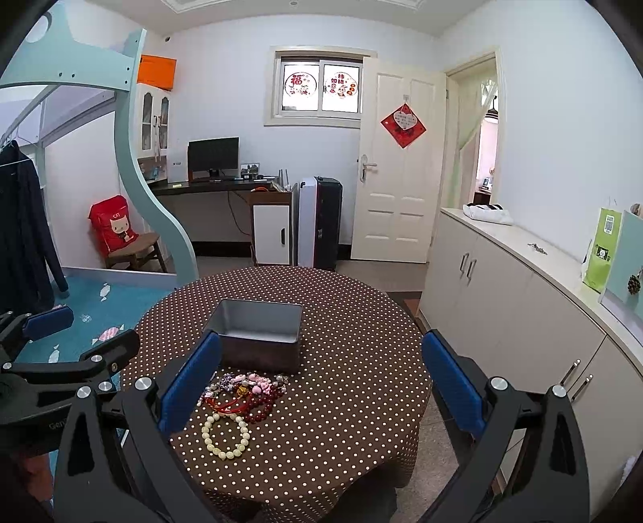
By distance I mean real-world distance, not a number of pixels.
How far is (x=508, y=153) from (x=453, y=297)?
39.81 inches

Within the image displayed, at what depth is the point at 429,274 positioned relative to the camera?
4.744 feet

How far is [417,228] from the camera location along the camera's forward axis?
233.2 cm

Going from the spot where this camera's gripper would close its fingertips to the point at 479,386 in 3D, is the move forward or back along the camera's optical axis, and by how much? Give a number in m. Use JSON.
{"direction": "back", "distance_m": 0.064}

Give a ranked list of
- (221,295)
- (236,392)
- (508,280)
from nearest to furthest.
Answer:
(236,392) → (221,295) → (508,280)

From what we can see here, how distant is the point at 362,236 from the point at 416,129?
116.7cm

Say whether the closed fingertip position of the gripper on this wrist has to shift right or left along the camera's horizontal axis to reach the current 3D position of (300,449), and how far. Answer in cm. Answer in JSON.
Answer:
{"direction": "left", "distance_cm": 2.6}

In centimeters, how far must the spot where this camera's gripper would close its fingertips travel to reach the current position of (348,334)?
32.5

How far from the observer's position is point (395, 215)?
7.461 ft

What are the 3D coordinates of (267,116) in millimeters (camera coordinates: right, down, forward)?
(-494, -1332, 1946)

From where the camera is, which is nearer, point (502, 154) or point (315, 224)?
point (502, 154)

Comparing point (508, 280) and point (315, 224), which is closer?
point (508, 280)

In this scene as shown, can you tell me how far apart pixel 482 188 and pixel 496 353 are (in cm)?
513.3

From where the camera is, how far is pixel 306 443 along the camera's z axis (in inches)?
9.48

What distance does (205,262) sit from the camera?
2275 mm

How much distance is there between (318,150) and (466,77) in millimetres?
1642

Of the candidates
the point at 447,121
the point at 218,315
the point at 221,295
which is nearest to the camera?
the point at 218,315

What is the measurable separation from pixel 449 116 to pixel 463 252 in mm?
1644

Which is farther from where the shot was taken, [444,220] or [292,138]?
[292,138]

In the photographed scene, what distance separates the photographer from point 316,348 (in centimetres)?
40.1

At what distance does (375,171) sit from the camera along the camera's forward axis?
210.1 centimetres

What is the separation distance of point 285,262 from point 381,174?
1169 mm

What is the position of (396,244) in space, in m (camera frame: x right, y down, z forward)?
(0.750, -0.176, 2.401)

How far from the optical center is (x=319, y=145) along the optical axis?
209.5cm

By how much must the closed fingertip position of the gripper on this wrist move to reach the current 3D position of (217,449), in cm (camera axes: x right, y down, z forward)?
(-12.3, 18.2, 8.2)

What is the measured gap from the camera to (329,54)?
5.617ft

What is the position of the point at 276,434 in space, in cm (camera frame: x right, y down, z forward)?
(-5.6, 21.2, 25.0)
